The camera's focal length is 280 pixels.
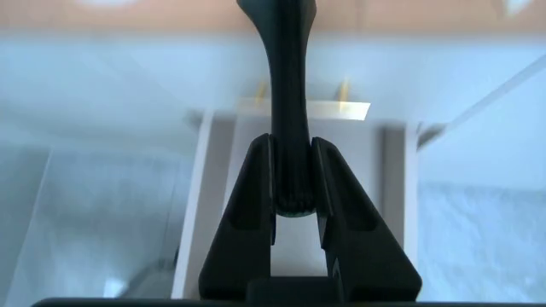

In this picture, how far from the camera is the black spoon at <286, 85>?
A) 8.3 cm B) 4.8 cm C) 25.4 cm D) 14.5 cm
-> D) 14.5 cm
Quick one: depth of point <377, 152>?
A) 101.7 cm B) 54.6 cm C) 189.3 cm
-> B) 54.6 cm
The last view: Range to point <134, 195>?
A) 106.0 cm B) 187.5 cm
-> A) 106.0 cm
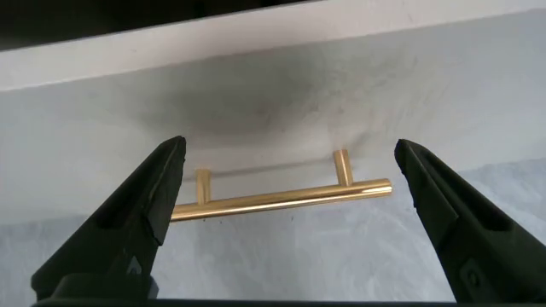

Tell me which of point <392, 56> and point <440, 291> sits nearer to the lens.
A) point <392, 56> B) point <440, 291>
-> A) point <392, 56>
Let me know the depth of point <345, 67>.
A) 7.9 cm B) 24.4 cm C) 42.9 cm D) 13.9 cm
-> D) 13.9 cm
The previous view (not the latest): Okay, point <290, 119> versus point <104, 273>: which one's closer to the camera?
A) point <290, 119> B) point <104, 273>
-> A) point <290, 119>
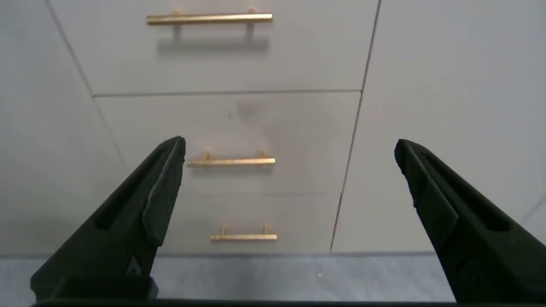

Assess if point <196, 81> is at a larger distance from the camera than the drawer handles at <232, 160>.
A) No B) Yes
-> A) No
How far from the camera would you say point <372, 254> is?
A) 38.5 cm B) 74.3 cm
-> B) 74.3 cm
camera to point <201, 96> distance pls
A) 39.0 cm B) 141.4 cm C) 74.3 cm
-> A) 39.0 cm
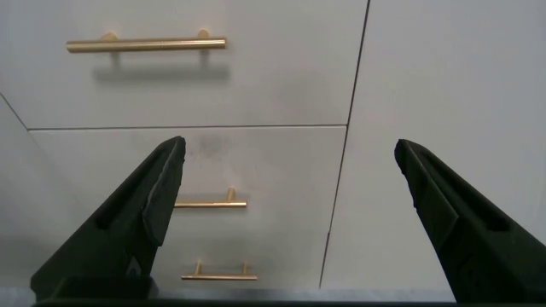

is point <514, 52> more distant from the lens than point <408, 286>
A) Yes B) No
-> B) No
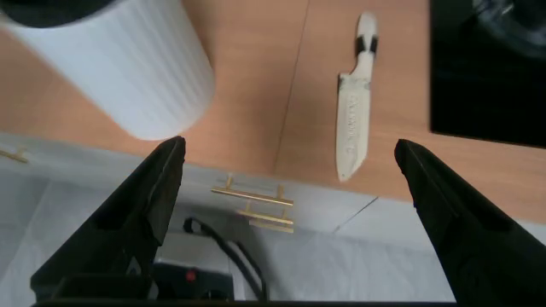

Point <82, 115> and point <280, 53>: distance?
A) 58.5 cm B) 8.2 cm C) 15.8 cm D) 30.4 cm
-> D) 30.4 cm
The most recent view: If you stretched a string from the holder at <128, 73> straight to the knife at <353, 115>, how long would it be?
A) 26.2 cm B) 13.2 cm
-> A) 26.2 cm
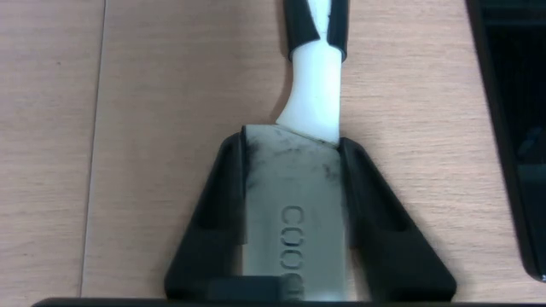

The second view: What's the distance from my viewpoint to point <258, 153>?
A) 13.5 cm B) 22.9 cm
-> B) 22.9 cm
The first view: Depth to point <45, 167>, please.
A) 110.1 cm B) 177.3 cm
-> A) 110.1 cm
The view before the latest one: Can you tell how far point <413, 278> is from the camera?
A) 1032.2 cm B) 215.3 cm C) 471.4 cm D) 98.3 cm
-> D) 98.3 cm
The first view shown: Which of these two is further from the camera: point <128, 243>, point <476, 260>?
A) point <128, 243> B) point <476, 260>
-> A) point <128, 243>
